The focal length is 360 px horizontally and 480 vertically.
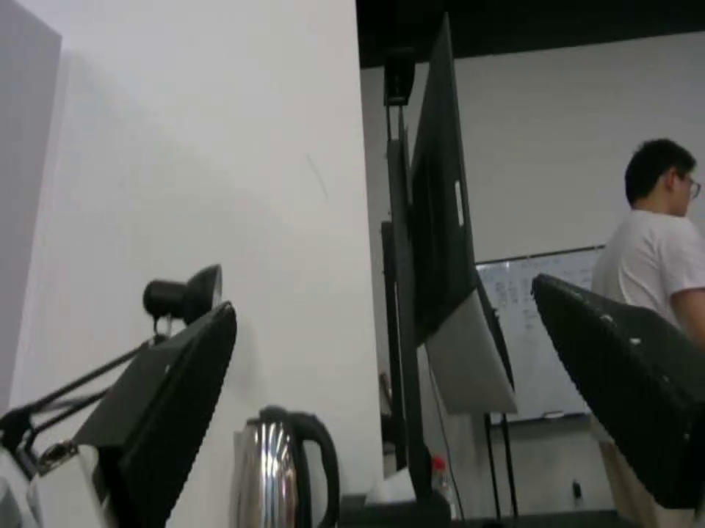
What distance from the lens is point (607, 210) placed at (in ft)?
8.698

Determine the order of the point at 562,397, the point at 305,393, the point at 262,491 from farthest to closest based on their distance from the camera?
the point at 562,397, the point at 305,393, the point at 262,491

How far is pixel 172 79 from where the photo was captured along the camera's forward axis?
92.2cm

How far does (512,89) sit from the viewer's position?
111.65 inches

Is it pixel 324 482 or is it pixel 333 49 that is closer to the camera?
pixel 324 482

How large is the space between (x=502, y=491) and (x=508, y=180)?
1.721 m

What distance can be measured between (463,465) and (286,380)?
7.254ft

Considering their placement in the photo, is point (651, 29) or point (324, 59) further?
point (651, 29)

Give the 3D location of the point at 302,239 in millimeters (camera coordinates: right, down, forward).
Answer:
(-120, -50, 859)

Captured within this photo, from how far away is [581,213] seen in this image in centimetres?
266.3

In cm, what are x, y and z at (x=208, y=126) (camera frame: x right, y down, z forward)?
(-36.6, -26.9, 90.2)

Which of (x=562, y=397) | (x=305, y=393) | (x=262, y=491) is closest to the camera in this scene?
(x=262, y=491)

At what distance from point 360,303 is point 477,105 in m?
2.450

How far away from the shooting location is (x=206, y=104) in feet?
2.984

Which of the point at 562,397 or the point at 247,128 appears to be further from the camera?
the point at 562,397

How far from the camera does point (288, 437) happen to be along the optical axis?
68.4 centimetres

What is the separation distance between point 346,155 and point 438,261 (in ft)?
1.008

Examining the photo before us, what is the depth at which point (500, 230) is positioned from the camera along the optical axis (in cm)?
268.2

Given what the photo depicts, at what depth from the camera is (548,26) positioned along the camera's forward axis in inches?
112.29

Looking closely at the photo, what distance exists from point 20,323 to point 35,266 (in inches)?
4.23

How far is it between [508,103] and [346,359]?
2619 mm

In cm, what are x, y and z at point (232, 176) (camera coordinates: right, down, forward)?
(-29.9, -17.0, 88.4)

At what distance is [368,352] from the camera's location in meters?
0.815
